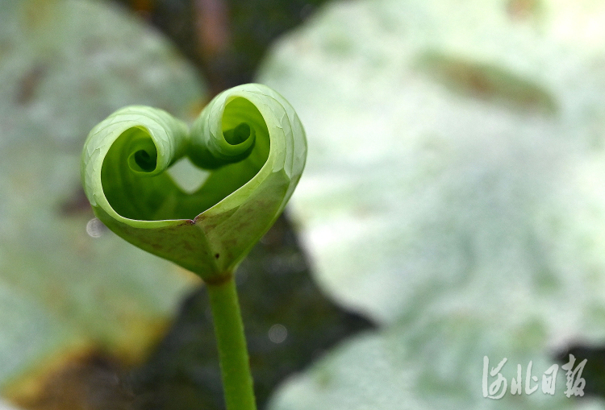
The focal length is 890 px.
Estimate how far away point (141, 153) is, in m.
0.327
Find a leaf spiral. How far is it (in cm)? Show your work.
Pixel: (227, 195)
Edge pixels: (89, 200), (306, 151)
Apparent size = sqrt((306 - 89)**2 + (200 - 151)**2) = 222 px
True size ~ 8.0 cm
Depth = focal length * true size / apparent size = 890 * 8.0 / 222 = 32.1 cm
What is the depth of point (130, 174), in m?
0.325
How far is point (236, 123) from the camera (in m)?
0.328
